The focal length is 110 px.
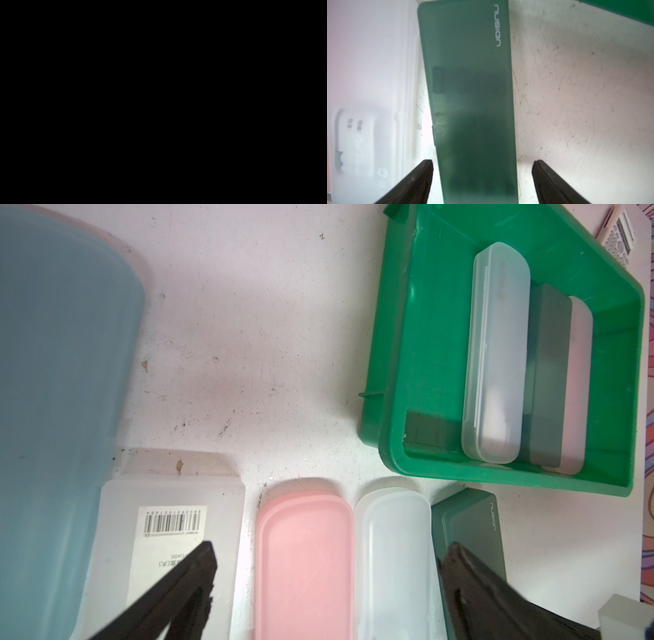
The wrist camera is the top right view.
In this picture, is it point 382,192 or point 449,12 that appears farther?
point 382,192

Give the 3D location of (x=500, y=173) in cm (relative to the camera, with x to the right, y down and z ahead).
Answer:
(1.2, 5.9, 10.2)

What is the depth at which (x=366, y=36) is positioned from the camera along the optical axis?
0.109 metres

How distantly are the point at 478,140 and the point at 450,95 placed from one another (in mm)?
43

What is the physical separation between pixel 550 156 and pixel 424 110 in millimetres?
143

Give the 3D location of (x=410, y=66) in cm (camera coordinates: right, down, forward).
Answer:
(-7.5, -3.3, 11.3)

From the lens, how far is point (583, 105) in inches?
4.66

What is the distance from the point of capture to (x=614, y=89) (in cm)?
11.6

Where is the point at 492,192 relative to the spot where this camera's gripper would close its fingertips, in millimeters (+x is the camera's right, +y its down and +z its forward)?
(5, 26, 9)

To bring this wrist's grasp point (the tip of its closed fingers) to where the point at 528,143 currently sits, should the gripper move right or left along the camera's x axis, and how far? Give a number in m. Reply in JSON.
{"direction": "right", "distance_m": 0.045}

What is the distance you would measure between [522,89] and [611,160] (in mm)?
122

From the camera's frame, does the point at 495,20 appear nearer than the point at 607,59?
Yes

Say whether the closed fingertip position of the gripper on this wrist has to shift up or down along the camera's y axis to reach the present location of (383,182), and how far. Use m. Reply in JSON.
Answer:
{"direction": "down", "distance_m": 0.030}

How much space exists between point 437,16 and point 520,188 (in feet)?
0.591

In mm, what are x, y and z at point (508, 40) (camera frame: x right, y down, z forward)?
(18, -47, 94)

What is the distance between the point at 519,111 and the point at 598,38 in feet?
0.329

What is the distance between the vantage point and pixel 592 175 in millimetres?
128

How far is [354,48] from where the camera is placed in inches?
4.33

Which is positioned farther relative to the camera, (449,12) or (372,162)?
(372,162)

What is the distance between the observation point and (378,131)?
0.118 meters

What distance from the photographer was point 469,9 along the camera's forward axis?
0.093 m

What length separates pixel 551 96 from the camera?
117 millimetres

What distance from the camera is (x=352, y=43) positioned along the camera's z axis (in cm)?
11.0

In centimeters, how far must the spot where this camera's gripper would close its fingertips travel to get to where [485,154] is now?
0.9

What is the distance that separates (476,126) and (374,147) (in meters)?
0.111
